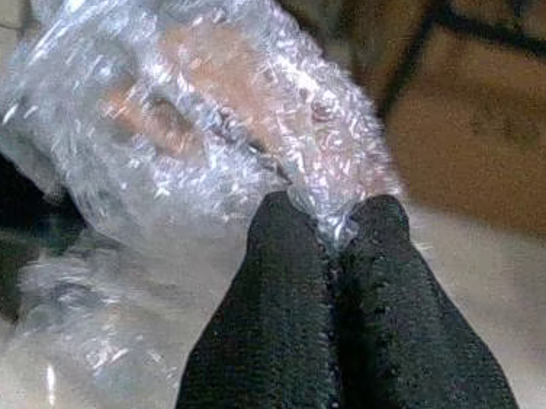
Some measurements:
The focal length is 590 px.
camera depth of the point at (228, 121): 11.1cm
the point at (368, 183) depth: 10.3cm
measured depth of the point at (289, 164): 10.3cm
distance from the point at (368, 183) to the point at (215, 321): 4.4cm
